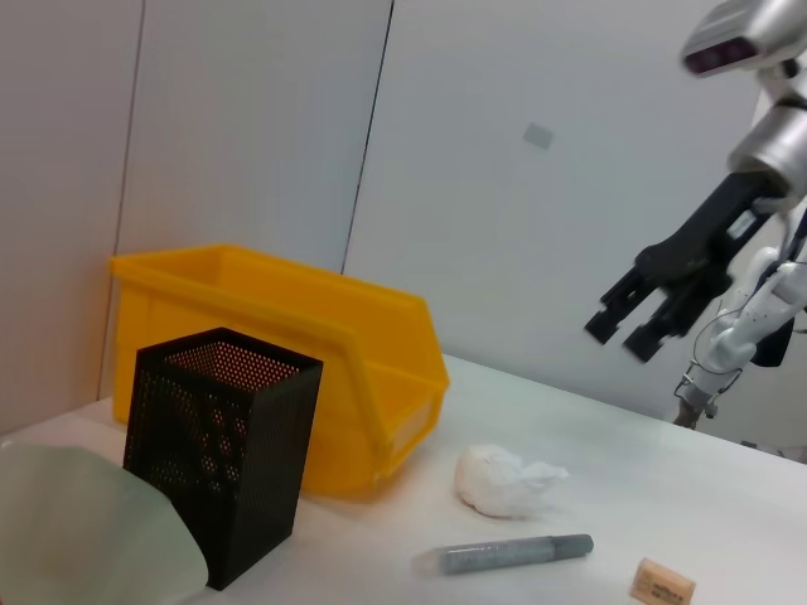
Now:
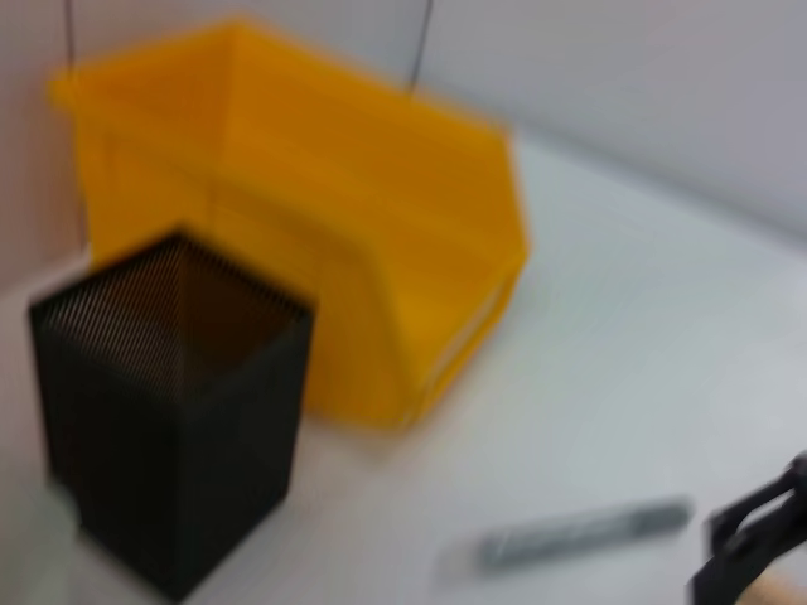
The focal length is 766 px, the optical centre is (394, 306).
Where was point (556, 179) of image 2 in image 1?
[464, 351]
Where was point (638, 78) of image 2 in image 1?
[518, 269]
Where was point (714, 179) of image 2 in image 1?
[584, 341]
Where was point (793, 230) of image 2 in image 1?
[648, 375]
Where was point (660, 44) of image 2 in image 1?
[530, 244]
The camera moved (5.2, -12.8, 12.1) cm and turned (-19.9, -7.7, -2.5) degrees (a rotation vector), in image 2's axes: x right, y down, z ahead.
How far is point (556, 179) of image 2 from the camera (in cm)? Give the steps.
Match in image 1: (464, 351)
Lens distortion: small
Corrected for the turn = (464, 351) rotated by (19.9, 7.7, 2.5) degrees = (580, 82)
Parallax in y = 82 - 179 = -97 px
Pixels from centre = 82 - 306 = -224 px
Depth = (focal length * move down - pixels from centre * move ahead) / parallax = (766 * (-12.8) - (-224) * 12.1) / (-97) = (-9804.8 - (-2710.4)) / (-97) = -7094.4 / (-97) = 73.1 cm
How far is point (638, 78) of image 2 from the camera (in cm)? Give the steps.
Match in image 1: (518, 269)
Lens distortion: small
Corrected for the turn = (518, 269) rotated by (19.9, 7.7, 2.5) degrees = (651, -12)
Parallax in y = -12 - 78 = -90 px
Pixels from centre = -12 - 306 = -318 px
Depth = (focal length * move down - pixels from centre * move ahead) / parallax = (766 * (-12.8) - (-318) * 12.1) / (-90) = (-9804.8 - (-3847.8)) / (-90) = -5957 / (-90) = 66.2 cm
